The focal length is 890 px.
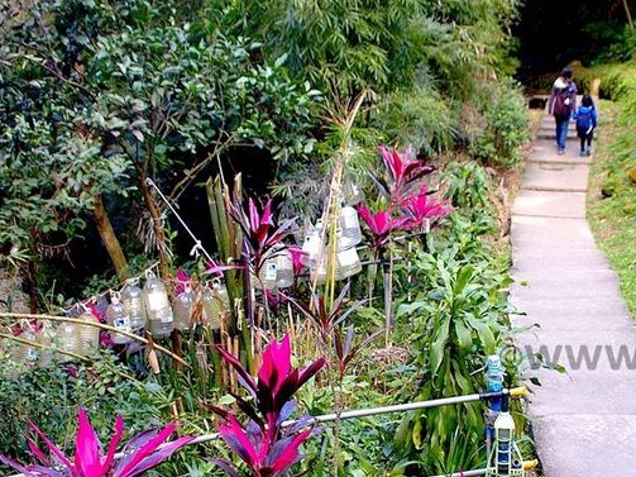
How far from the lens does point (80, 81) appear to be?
713 cm

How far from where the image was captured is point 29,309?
22.5 feet

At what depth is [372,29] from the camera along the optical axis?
844 cm

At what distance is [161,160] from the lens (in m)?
6.92

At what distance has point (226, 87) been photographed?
708 cm

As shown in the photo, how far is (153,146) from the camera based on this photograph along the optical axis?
6.77 meters

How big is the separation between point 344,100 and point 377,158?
0.64 metres

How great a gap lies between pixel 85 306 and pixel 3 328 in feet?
2.85

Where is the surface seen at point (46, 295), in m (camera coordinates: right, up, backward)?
(-2.35, -0.50, -7.97)

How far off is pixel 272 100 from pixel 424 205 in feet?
5.94

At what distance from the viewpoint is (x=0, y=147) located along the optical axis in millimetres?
6486

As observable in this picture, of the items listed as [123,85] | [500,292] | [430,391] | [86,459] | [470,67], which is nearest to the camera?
[86,459]

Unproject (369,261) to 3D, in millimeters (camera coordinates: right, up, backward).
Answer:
(347, -151, -5869)

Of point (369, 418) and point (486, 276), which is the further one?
point (486, 276)

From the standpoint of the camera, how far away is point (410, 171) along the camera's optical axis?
6246 millimetres

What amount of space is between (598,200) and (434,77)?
254 cm

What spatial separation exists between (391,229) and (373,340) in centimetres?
74

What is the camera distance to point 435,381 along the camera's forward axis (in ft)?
14.7

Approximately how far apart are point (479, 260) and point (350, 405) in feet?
7.53

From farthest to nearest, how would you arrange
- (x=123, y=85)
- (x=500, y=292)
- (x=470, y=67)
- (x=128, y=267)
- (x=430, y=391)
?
(x=470, y=67)
(x=128, y=267)
(x=123, y=85)
(x=500, y=292)
(x=430, y=391)

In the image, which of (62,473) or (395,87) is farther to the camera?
(395,87)

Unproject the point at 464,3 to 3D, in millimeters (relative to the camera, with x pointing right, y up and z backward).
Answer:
(1678, 2673, -10139)
